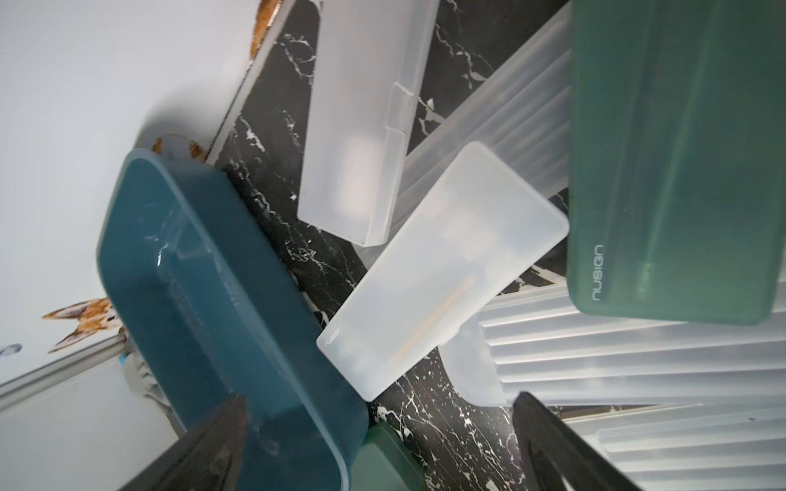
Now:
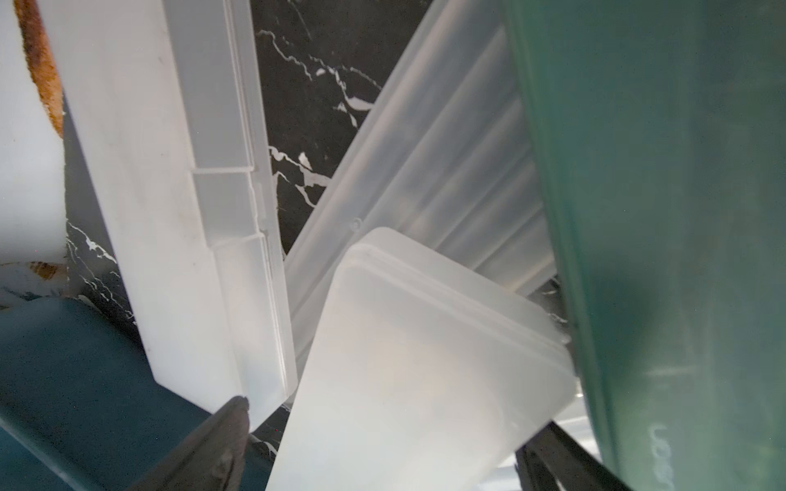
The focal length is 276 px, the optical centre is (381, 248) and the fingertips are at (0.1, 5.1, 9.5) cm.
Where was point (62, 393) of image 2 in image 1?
[219, 220]
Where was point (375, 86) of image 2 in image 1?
[490, 68]
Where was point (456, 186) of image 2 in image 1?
[517, 134]
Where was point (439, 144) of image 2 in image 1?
[516, 107]
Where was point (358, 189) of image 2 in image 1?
[459, 127]
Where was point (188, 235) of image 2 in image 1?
[379, 115]
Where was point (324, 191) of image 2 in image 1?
[439, 124]
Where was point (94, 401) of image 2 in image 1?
[235, 233]
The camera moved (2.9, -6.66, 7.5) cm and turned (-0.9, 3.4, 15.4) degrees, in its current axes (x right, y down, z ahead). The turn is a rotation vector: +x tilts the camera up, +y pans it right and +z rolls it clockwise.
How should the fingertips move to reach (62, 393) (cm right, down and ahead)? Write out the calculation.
In image 1: (219, 220)
Lens distortion: small
Without the rotation = (219, 220) rotated by (0.9, -3.4, -15.4) degrees = (194, 263)
Disparity in x = 194 - 62 = 132 px
Pixels from centre = 194 - 381 = -187 px
Depth = (focal length · move right - pixels from centre · move ahead) / disparity = (276 · 2.9 - (-187) · 7.5) / 132 = (800.4 - (-1402.5)) / 132 = 2202.9 / 132 = 16.7 cm
Right of the camera ≈ -19.4 cm
Down from the camera ≈ 8.3 cm
From the fingertips = (right, down, depth) - fingertips = (-19.4, 8.3, 16.7) - (0.1, 5.1, 9.5) = (-19.5, 3.2, 7.2) cm
Between the fingers? no
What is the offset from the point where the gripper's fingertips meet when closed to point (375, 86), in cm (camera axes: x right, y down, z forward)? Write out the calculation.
In image 1: (490, 68)
Lens distortion: small, but non-square pixels can throw off triangulation
Depth by eye ≈ 9.4 cm
Right of the camera ≈ -0.2 cm
Down from the camera ≈ -5.2 cm
From the fingertips = (right, down, depth) - fingertips = (-0.2, -5.2, 9.4) - (0.1, 5.1, 9.5) = (-0.3, -10.3, -0.1) cm
Between the fingers? no
